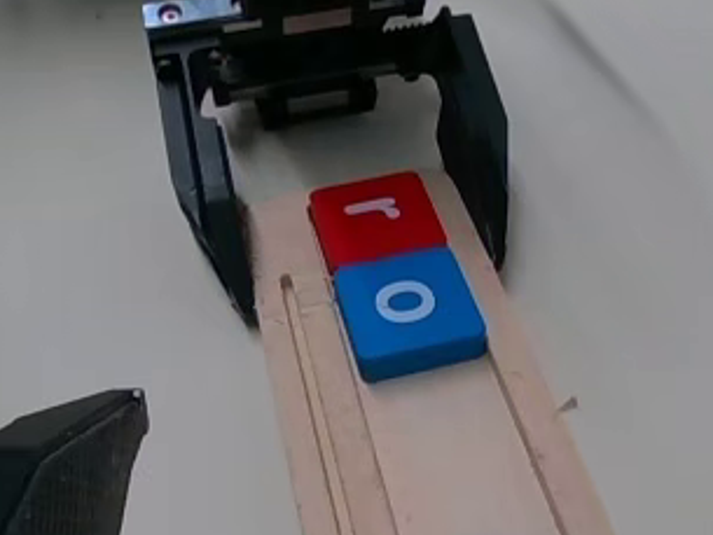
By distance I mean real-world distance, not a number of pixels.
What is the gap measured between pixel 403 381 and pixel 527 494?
0.040 meters

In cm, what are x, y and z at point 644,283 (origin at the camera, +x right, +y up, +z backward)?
(7.8, -0.5, -25.1)

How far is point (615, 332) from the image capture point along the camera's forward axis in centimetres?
24.1

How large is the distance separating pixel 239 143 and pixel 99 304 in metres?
0.070

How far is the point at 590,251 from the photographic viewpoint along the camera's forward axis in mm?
261

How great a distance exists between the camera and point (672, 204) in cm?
27.1

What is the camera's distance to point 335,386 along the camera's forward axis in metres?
0.214

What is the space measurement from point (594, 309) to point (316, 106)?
0.357ft

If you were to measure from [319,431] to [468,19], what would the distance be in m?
0.132

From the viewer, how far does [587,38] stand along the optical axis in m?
0.328

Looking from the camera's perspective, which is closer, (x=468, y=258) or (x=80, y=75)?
(x=468, y=258)

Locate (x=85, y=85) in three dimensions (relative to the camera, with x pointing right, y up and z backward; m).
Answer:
(-0.094, 0.063, -0.326)

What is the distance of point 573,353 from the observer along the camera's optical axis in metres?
0.237

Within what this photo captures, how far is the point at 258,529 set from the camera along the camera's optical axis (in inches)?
8.52

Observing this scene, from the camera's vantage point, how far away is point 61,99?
320 mm

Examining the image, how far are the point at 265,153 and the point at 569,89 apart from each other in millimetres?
103

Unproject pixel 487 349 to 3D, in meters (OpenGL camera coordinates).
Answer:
(0.031, -0.020, -0.219)

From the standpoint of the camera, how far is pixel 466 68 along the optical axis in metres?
0.264

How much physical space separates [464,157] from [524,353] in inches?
2.71
